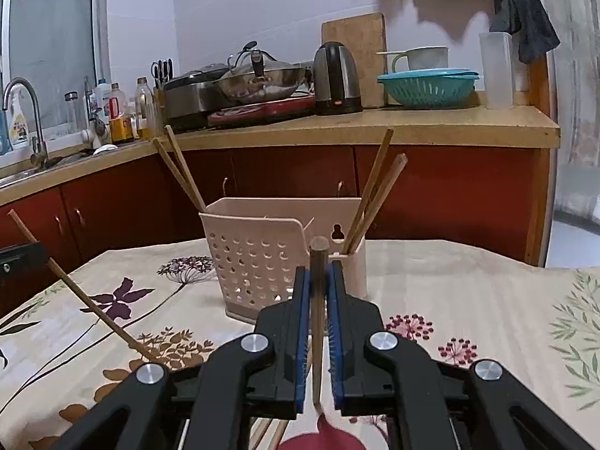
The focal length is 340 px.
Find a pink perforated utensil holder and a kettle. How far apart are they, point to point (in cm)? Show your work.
Pink perforated utensil holder: pixel (257, 239), depth ≈ 35.1 cm
Kettle: pixel (336, 82), depth ≈ 97.5 cm
Difference across the image ≈ 39.5 cm
Depth difference = 97.5 - 35.1 = 62.4 cm
Distance = √(difference across the image² + depth difference²) = √(39.5² + 62.4²) = 73.9 cm
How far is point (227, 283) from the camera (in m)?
0.400
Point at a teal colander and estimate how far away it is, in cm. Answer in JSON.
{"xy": [419, 87], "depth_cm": 86.5}
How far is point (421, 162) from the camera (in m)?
0.627
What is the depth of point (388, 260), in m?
0.529
